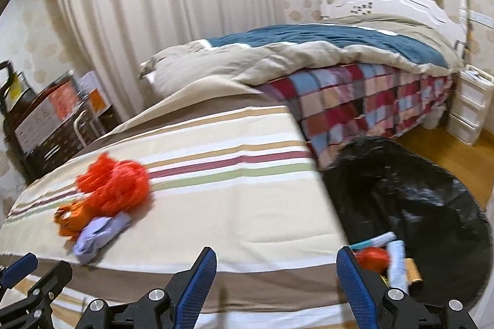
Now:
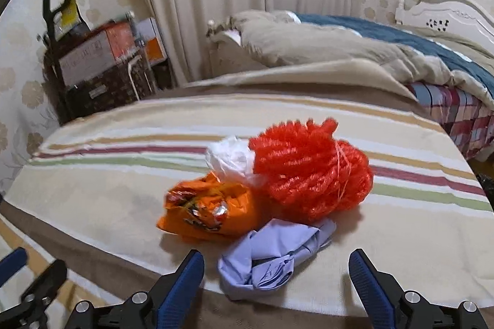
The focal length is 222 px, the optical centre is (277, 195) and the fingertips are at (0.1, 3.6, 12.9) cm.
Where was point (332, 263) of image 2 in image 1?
[126, 239]
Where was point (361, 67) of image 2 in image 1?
[200, 85]
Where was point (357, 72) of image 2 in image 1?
[198, 90]
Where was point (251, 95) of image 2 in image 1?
[129, 137]
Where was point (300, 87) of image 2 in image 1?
[165, 118]
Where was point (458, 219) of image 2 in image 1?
[239, 190]
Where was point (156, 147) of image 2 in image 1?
[72, 192]
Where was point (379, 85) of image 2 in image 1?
[217, 94]
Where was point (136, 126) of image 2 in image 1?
[66, 179]
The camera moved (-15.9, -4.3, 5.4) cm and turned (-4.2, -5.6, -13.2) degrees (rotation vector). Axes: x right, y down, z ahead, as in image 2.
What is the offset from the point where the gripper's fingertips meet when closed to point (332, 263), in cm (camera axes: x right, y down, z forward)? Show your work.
In image 1: (126, 239)
Lens distortion: too large to triangulate
Depth by eye ≈ 12.5 cm
Right of the camera ≈ 3.3 cm
Down from the camera ≈ 4.1 cm
From the fingertips = (right, down, depth) - fingertips = (3.3, 4.1, 12.5) - (0.1, 3.6, 12.9) = (3.2, 0.5, -0.4) cm
Would closing now pinch that exact spot? maybe
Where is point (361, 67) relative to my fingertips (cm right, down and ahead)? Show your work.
In image 1: (200, 85)
Lens distortion: too large to triangulate
Depth by eye ≈ 24.4 cm
Right of the camera ≈ 11.3 cm
Down from the camera ≈ -17.1 cm
From the fingertips = (right, down, depth) - fingertips = (11.3, -17.1, 24.4) - (0.1, 3.6, 12.9) = (11.2, -20.7, 11.5) cm
Would closing now pinch that exact spot? no
